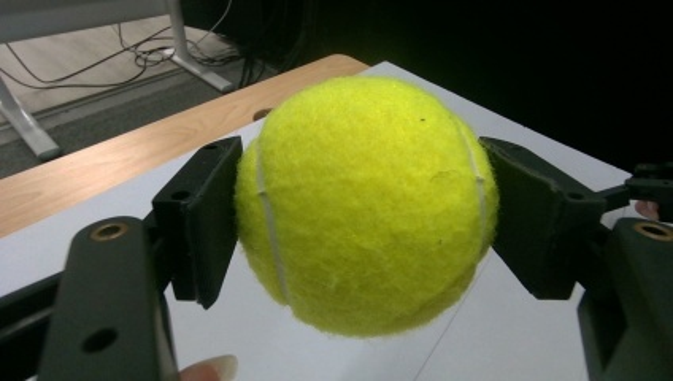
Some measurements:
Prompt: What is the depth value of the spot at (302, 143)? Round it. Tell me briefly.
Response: Depth: 8cm.

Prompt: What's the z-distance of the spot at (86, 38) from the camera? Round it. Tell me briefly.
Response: Approximately 203cm.

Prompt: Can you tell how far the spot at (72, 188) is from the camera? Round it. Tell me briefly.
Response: Approximately 34cm.

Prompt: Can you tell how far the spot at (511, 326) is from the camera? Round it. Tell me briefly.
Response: Estimated at 27cm.

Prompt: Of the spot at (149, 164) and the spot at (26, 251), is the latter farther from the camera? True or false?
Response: false

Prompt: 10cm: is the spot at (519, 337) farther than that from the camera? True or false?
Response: true

